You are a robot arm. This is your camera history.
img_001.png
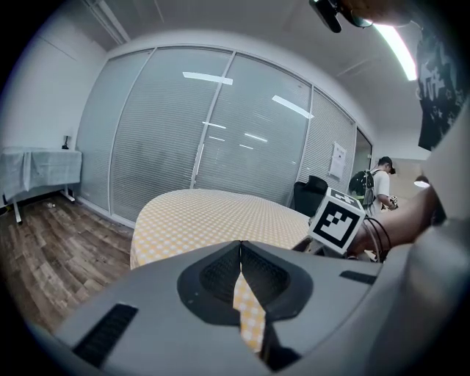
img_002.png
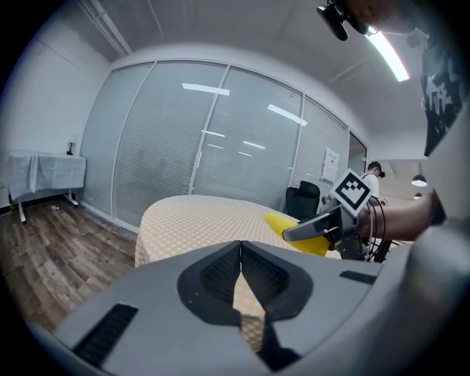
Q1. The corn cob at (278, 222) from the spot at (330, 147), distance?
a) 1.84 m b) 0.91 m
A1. a

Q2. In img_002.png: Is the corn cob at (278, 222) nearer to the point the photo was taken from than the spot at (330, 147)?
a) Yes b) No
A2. a

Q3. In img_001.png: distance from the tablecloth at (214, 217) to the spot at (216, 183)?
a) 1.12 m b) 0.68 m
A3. b

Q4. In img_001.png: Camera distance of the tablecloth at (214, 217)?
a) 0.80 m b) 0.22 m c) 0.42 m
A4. c

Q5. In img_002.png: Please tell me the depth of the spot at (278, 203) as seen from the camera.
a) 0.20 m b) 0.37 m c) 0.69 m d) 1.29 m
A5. d

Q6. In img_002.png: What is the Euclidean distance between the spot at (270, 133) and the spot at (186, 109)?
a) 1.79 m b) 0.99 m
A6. b

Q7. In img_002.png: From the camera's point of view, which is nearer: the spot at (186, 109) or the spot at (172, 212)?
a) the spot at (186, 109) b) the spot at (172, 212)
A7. b

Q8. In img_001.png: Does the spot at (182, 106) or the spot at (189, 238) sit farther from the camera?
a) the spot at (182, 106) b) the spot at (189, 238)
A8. a

